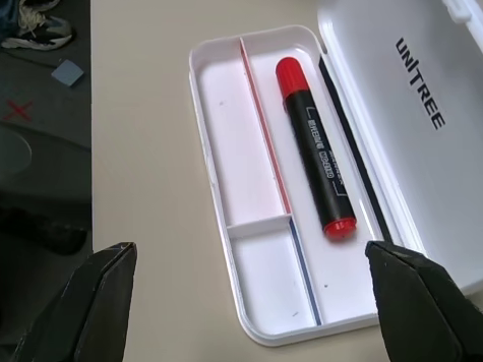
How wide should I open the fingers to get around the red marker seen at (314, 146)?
1.6 cm.
